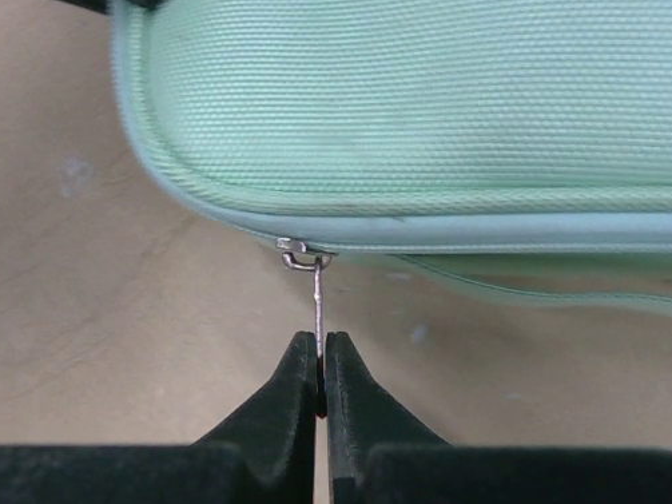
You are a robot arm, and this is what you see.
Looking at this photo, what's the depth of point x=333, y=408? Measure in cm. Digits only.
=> 9.5
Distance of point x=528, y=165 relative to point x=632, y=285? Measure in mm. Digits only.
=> 108
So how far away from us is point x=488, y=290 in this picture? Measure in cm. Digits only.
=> 20.2
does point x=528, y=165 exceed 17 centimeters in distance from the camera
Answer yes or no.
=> no
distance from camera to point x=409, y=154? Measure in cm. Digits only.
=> 11.6
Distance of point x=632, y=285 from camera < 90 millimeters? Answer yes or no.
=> no
